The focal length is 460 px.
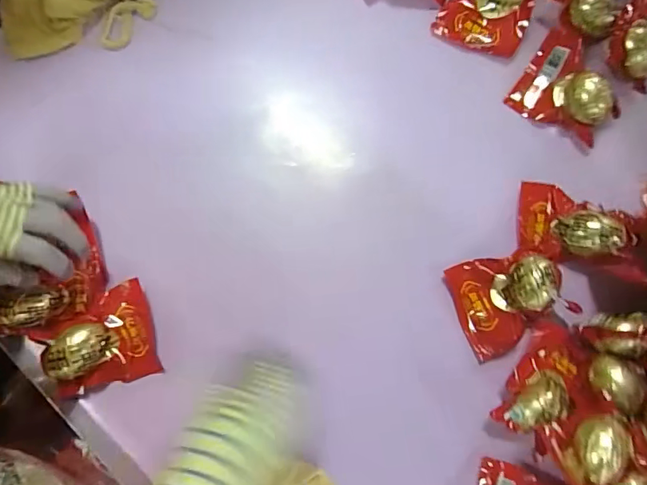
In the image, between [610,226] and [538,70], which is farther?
[538,70]

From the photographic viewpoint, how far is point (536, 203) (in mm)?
484

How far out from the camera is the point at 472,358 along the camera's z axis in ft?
1.609

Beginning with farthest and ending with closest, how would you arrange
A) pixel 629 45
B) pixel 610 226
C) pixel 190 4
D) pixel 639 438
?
pixel 190 4, pixel 629 45, pixel 610 226, pixel 639 438

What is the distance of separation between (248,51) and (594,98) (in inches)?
15.40

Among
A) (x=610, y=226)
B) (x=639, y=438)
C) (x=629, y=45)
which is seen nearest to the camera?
(x=639, y=438)

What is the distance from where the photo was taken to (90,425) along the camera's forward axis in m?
0.449

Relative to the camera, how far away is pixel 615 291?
0.555m

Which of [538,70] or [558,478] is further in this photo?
[538,70]

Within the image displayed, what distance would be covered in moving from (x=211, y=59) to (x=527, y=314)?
1.507ft

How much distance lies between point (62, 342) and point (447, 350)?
38.7 cm

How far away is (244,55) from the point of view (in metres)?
0.552

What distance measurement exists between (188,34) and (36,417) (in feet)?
1.527

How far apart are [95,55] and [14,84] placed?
0.329ft

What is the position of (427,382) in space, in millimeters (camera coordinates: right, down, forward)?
(114, 153, 501)

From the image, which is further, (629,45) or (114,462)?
(629,45)

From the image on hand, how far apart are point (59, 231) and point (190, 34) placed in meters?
0.286

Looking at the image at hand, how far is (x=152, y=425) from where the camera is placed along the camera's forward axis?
46.3 cm

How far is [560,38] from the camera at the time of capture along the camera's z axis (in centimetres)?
50.6

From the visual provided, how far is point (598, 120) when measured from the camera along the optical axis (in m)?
0.490

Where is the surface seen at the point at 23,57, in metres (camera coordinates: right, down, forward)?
(-0.347, -0.214, 0.529)

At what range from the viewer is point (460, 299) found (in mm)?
476

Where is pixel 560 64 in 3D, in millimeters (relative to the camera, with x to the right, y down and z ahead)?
(260, -195, 502)
